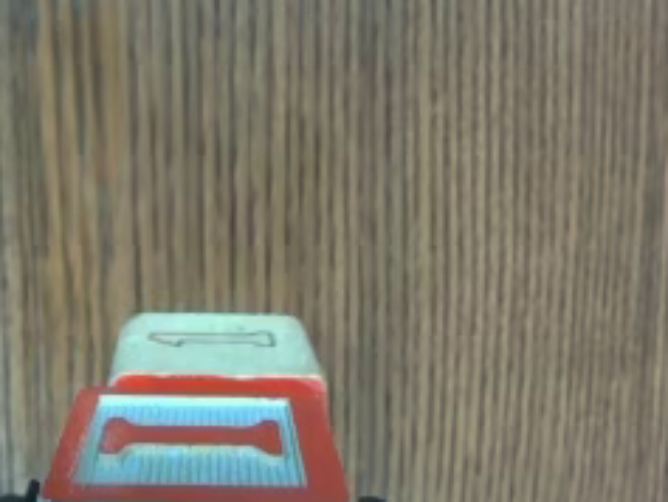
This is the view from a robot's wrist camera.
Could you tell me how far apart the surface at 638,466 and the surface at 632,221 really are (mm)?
44

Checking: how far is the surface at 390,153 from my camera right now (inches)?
6.0

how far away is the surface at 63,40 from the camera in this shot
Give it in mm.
138

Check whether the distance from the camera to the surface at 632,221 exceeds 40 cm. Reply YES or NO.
NO

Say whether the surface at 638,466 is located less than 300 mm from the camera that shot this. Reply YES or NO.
YES

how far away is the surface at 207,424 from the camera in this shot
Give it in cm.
9.6

